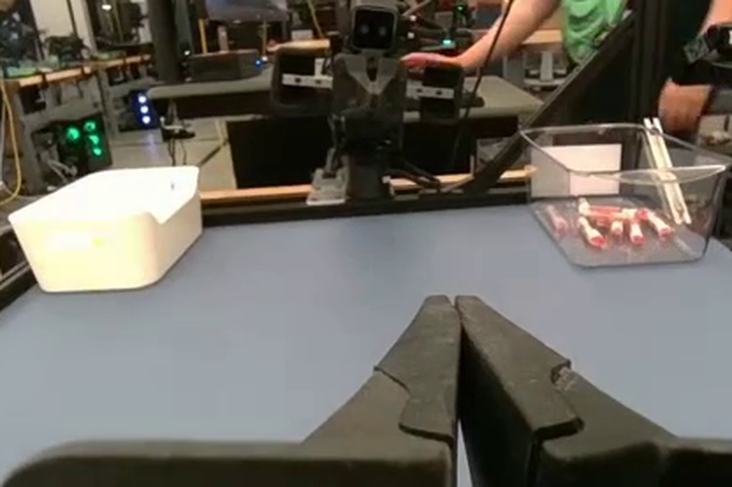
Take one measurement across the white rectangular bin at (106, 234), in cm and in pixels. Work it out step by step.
Physical size ≈ 18.8 cm
Edge pixels: (17, 234), (200, 225)
Apparent size = sqrt((200 - 17)^2 + (234 - 225)^2) = 183 px
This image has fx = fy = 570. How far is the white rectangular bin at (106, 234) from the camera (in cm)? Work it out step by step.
Distance from the camera = focal length * physical size / apparent size = 570 * 18.8 / 183 = 58.6 cm
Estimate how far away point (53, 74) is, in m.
4.53
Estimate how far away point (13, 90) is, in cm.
417.3
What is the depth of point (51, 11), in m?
4.82
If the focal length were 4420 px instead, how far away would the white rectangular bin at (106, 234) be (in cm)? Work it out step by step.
Distance from the camera = focal length * physical size / apparent size = 4420 * 18.8 / 183 = 454.1 cm
